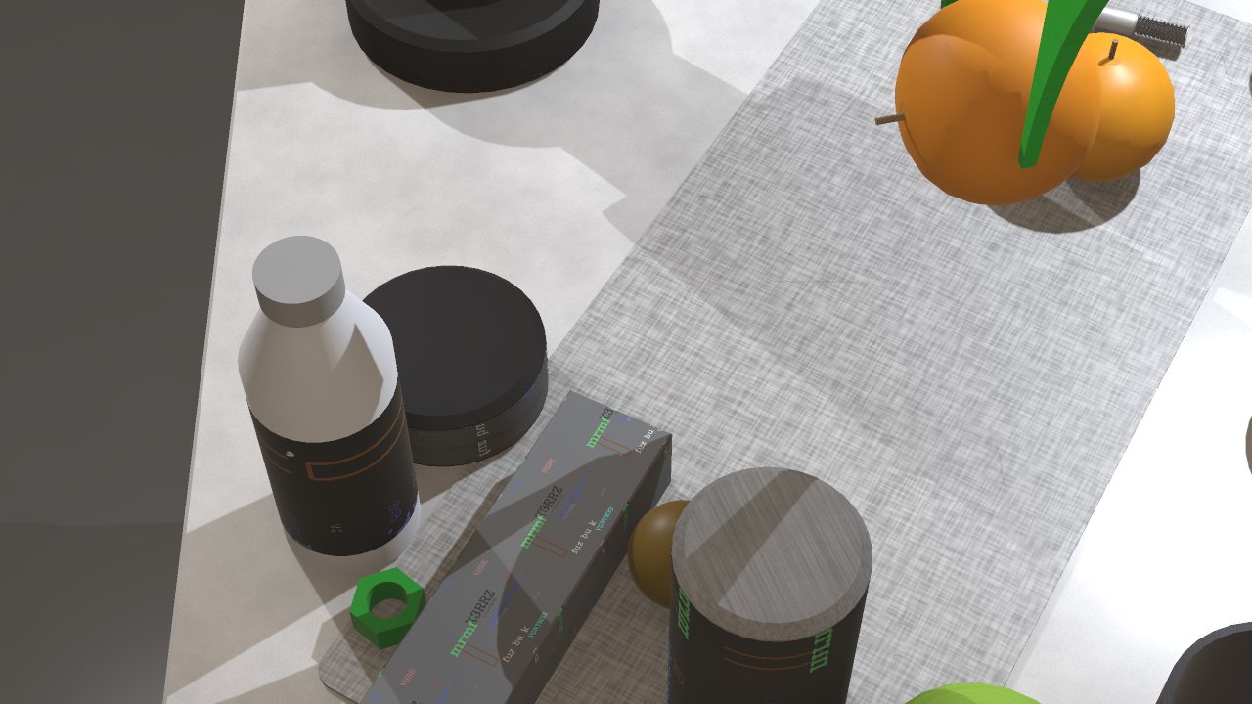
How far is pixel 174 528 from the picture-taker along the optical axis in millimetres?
1799

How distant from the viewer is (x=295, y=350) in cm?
65.6

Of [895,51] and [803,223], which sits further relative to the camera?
[895,51]

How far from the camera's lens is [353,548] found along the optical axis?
740 millimetres

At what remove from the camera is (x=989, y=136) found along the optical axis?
2.102 feet

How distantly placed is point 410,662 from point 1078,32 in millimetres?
322

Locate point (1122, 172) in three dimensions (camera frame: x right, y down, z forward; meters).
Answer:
(0.222, -0.080, 0.852)

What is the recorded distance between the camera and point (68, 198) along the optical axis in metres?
2.048

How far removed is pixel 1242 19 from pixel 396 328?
1.507 feet

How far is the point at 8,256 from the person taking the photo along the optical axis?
200.0 cm

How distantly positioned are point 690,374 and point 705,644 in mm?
208

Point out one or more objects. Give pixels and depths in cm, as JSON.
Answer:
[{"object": "bolt", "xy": [1140, 25], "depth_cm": 92.3}, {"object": "can", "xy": [766, 592], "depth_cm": 61.2}]

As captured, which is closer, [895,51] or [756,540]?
[756,540]

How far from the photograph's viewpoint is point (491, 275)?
803 millimetres

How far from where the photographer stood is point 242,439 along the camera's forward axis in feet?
2.617

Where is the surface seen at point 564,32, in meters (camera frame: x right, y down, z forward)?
(-0.029, -0.153, 0.909)

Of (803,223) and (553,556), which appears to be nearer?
(553,556)

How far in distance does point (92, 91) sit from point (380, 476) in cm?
155.7
